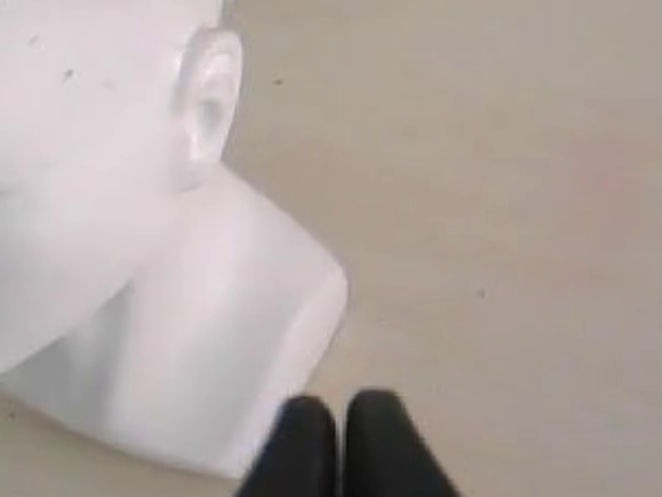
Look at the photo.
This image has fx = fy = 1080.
Please give distance of the surface at (126,419) from the surface at (237,68). Report lengths in centimeters. No need to be exact. 20 centimeters.
Please give distance of the surface at (9,149) from the surface at (595,386). Report lengths in centimeters. No need to be exact. 34 centimeters.
Please give distance of the surface at (404,180) from the surface at (128,382). Report lengths in centimeters. No need to be exact. 21 centimeters.
Which one is more in the foreground, the surface at (404,180) or the surface at (128,382)? The surface at (128,382).
What's the camera's distance to the surface at (557,130)? Report lengths in centimeters. No need to be exact. 61 centimeters.
When you look at this picture and think about how far things are from the camera, which would you say is nearer, the surface at (237,68) or the surface at (9,149)? The surface at (9,149).
From where this photo was taken, how far away is the surface at (595,386)? Report lengths in centimeters. No need to be exact. 53 centimeters.
